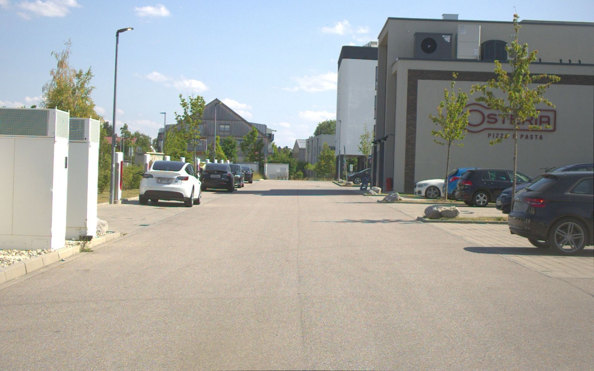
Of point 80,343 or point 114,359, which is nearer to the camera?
point 114,359

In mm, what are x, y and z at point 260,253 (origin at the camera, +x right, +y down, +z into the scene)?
(-579, 1197, 17858)

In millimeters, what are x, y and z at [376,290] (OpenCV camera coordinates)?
(989, 1302, 12787)

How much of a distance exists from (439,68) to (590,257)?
3720 cm

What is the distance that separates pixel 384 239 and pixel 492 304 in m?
9.61

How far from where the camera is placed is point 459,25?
2272 inches

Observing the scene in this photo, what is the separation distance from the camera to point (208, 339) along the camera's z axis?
30.4ft

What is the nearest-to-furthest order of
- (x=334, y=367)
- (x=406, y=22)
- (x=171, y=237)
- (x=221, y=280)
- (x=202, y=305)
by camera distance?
(x=334, y=367) < (x=202, y=305) < (x=221, y=280) < (x=171, y=237) < (x=406, y=22)

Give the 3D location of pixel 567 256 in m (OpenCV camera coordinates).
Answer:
(4.53, 1.24, 17.60)

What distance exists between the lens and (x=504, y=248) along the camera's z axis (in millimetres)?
19111

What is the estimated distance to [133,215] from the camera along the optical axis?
3079 centimetres

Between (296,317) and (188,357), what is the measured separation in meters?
2.30

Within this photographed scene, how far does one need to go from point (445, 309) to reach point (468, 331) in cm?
130

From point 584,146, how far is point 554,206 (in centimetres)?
3801

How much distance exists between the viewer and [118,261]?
54.5 feet

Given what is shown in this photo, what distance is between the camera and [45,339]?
9.19 m

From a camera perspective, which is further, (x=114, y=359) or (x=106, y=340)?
(x=106, y=340)

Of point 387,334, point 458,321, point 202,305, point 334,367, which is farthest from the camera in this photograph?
point 202,305

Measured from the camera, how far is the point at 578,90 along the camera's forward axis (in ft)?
178

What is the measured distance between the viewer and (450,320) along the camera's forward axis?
1033 cm

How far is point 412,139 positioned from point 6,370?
47.2 m

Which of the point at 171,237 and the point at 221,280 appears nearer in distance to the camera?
the point at 221,280

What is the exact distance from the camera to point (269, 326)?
394 inches
